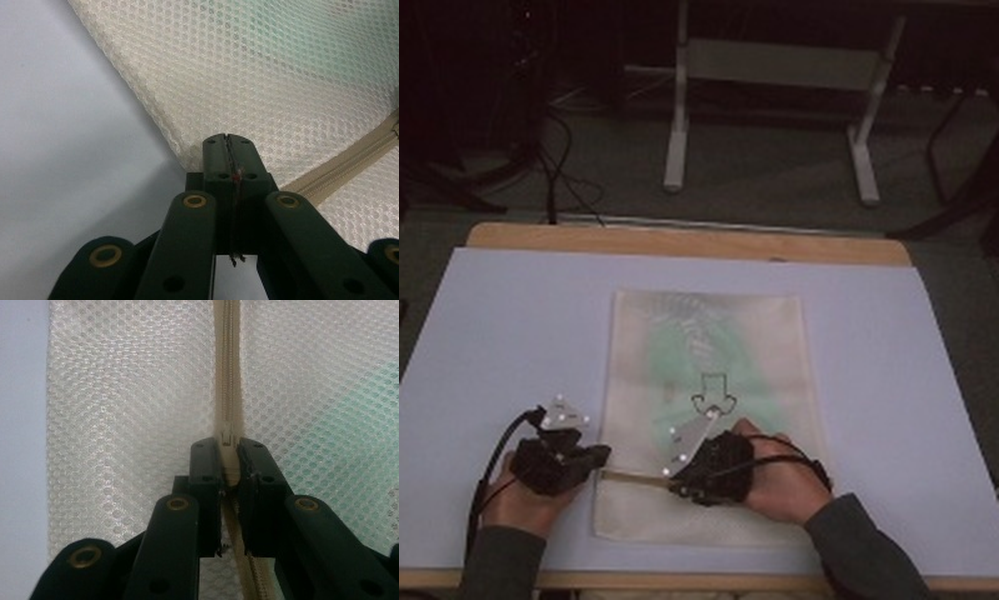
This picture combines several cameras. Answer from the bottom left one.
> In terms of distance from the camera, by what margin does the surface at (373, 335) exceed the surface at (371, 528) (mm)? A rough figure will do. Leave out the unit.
27
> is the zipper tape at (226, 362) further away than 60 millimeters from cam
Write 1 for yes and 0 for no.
1
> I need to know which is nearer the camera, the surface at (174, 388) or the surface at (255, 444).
surface at (255, 444)
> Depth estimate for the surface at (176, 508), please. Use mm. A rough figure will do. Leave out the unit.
69
